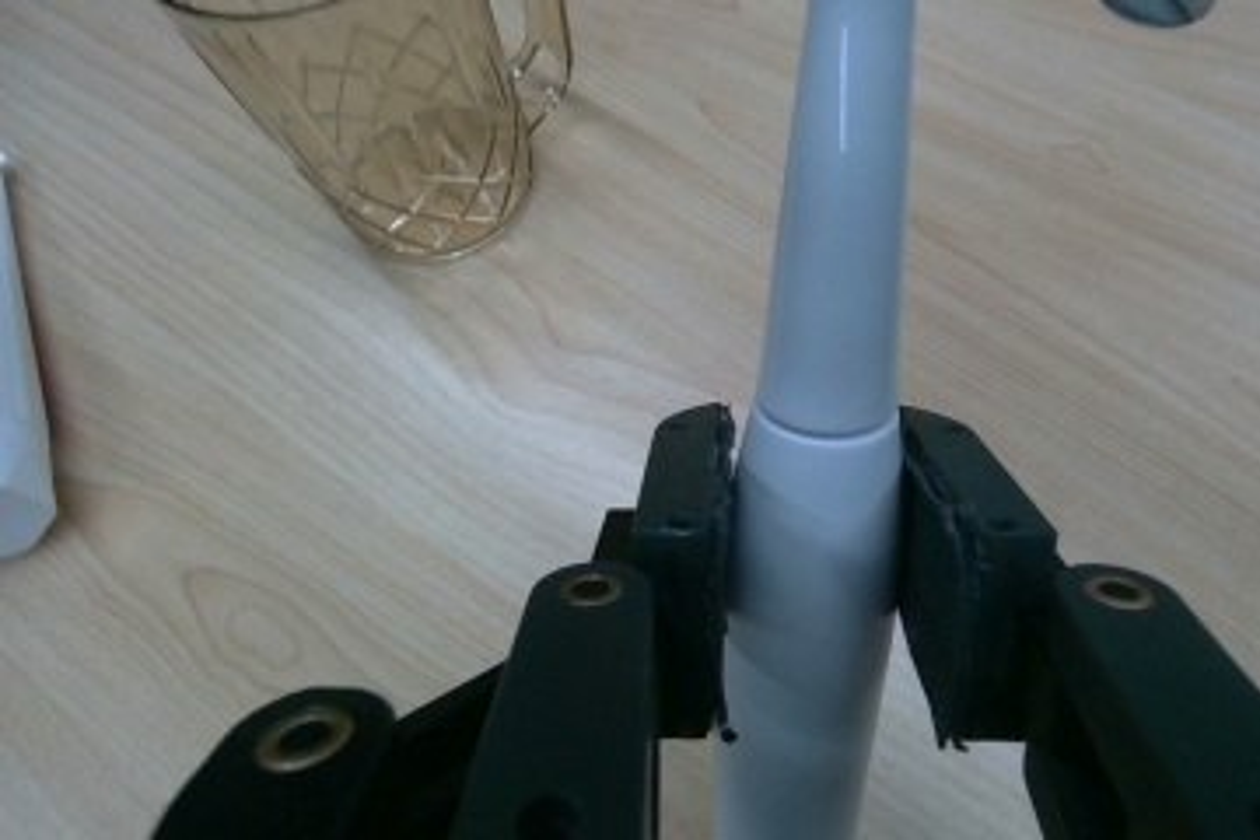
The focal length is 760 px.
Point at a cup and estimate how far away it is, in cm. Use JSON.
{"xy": [379, 82], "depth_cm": 19.1}
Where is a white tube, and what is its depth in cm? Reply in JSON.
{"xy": [810, 579], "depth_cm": 8.8}
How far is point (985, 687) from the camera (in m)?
0.08
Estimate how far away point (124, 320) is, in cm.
25.4
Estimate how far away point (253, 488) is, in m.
0.23
